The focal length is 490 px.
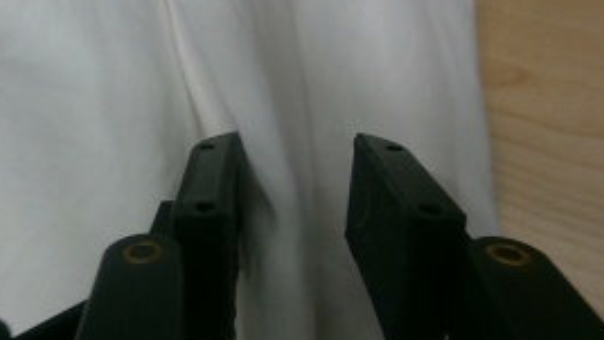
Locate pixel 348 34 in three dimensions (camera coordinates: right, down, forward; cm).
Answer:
(1.3, -3.9, 14.1)

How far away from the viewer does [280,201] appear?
0.104m

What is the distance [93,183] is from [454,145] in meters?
0.097

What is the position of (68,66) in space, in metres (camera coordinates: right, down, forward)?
(-0.077, -0.034, 0.153)

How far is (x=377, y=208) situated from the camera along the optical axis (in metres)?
0.087

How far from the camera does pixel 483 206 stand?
12.2 centimetres

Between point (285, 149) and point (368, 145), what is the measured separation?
23 mm

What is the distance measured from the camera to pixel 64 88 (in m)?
0.151

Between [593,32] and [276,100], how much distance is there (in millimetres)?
99

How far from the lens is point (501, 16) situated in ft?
0.507

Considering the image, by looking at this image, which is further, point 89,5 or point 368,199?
point 89,5

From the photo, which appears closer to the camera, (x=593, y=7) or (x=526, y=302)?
(x=526, y=302)

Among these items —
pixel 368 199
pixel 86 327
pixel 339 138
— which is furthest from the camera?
pixel 339 138

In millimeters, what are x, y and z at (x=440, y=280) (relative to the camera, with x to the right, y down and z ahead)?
(21, 17, 78)

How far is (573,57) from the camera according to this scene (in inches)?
5.85

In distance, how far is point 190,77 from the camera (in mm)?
134

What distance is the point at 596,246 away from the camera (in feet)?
0.419

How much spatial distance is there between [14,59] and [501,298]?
163mm

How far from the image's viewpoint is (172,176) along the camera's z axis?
12.8 centimetres

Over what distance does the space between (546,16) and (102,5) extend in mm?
140

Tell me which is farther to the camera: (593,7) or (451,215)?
(593,7)

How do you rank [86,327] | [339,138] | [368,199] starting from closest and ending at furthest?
[86,327]
[368,199]
[339,138]
